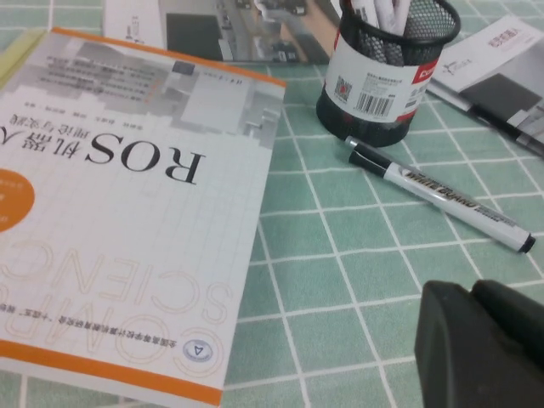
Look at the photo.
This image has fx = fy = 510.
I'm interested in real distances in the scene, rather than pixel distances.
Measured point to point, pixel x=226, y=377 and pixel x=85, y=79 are 234 mm apart.
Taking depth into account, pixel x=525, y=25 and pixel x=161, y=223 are 536 mm apart.
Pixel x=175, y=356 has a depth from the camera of 252 mm.
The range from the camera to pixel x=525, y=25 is 616 mm.
